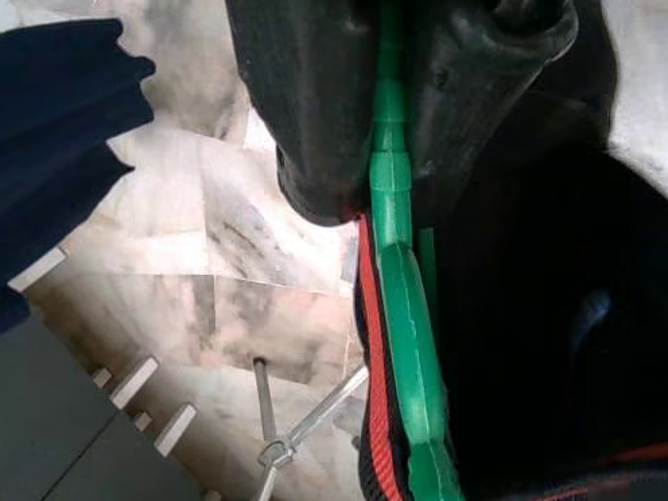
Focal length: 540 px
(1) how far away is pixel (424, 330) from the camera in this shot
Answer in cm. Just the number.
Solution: 7.1
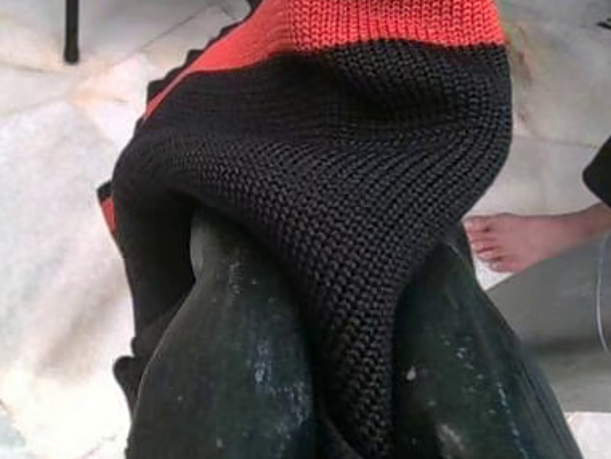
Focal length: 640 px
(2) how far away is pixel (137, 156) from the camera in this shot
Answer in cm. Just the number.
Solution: 9.6
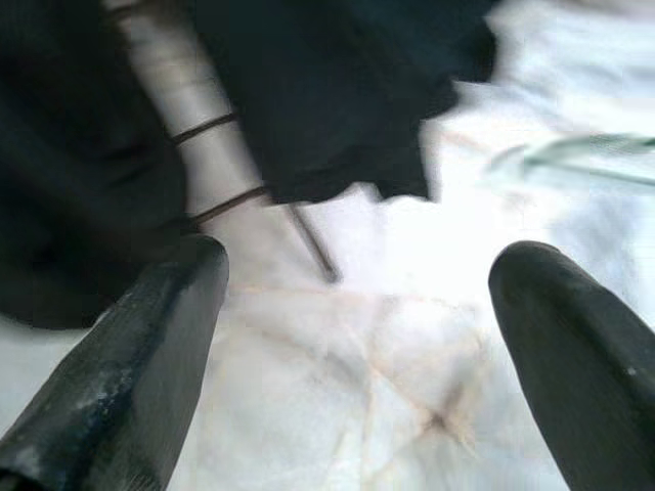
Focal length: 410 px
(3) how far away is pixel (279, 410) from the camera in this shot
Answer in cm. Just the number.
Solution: 73.2
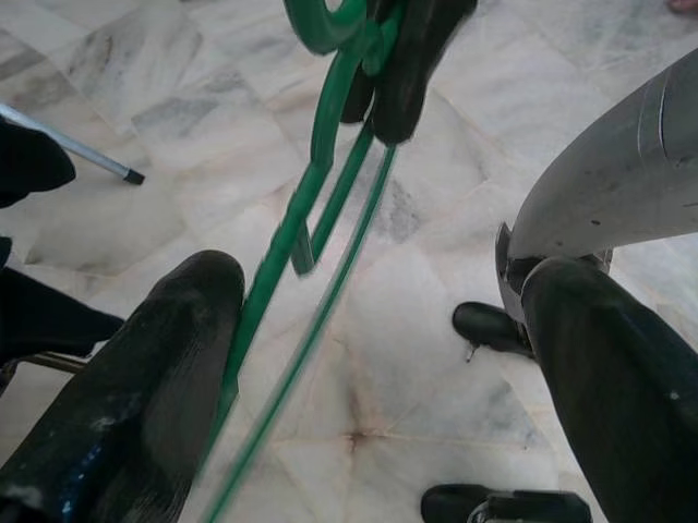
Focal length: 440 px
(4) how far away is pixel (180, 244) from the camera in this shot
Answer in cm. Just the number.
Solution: 85.0
